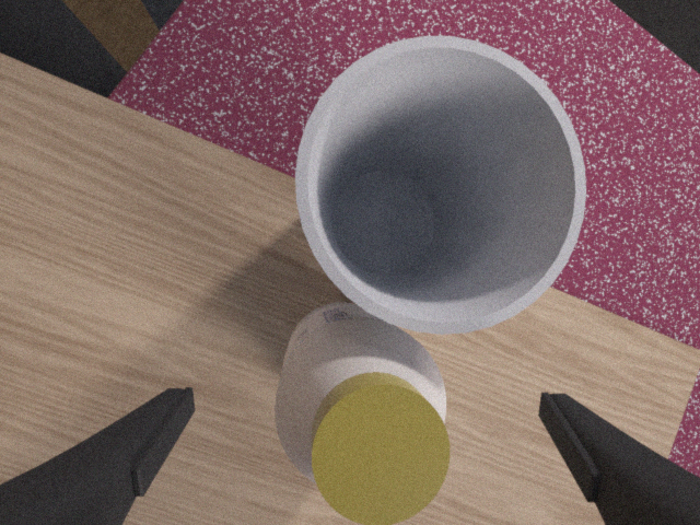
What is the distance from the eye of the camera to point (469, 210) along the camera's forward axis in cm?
18.5

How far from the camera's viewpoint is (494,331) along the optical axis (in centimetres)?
22.7

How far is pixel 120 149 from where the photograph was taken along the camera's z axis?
21.3 centimetres

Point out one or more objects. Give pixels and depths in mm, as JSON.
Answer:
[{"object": "bottle", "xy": [363, 415], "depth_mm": 102}, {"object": "cup", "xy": [440, 185], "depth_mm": 203}]

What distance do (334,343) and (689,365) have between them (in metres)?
0.206

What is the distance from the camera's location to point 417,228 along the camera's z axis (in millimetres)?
220

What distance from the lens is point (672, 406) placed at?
234 mm

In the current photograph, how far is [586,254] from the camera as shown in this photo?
234 millimetres

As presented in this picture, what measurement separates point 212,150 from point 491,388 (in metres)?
0.169

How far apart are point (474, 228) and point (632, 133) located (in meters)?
0.123

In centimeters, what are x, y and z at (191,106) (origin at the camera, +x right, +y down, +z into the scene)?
(-7.0, -7.0, 21.8)

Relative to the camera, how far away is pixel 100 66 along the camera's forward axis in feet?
1.217

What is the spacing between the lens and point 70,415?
0.687 feet

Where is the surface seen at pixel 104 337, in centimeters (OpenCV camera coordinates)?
(-10.5, 3.2, 21.1)

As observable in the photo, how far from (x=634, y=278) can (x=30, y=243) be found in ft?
0.917
